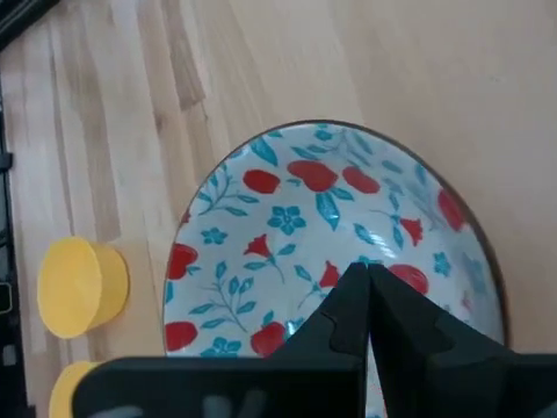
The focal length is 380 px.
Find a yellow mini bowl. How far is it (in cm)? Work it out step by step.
Location: (85, 283)
Endpoints: (72, 337), (91, 241)
Size in pixels = sqrt((91 - 72)**2 + (337 - 241)**2) = 98 px
Real size ~ 11.5 cm
Depth = focal length * real size / size in pixels = 380 * 11.5 / 98 = 44.6 cm
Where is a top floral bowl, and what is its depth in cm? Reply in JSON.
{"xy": [322, 199], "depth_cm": 14.5}
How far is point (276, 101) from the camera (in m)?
0.22
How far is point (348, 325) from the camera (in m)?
0.07
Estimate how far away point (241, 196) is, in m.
0.14
